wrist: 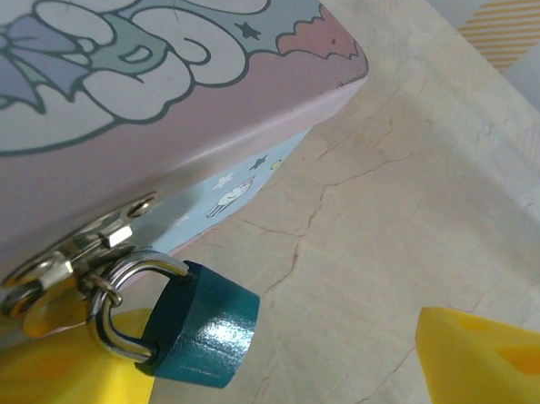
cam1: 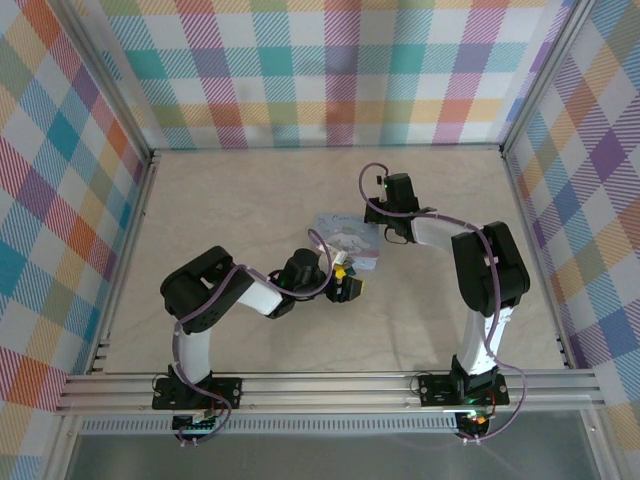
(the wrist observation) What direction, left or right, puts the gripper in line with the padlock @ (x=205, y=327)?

Left

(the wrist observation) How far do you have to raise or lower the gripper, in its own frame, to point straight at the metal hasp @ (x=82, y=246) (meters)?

Up: 0.042 m

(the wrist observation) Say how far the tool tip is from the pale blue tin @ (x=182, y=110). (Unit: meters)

0.062 m

